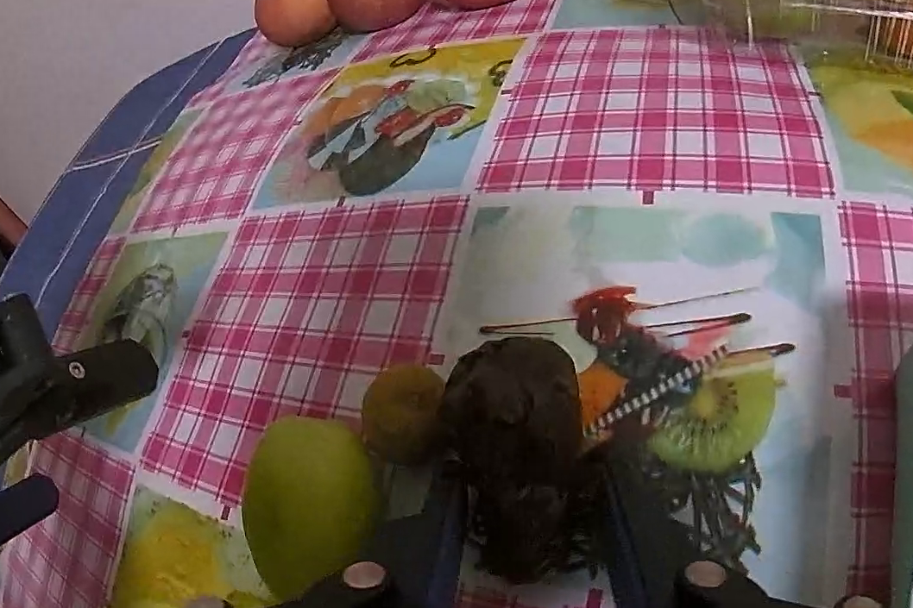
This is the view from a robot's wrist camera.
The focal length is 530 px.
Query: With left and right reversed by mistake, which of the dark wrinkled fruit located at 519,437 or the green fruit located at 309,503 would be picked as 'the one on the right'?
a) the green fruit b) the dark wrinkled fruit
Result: a)
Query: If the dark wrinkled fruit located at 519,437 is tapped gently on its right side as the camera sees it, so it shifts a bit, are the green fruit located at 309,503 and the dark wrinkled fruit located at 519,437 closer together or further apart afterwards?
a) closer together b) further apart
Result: a)
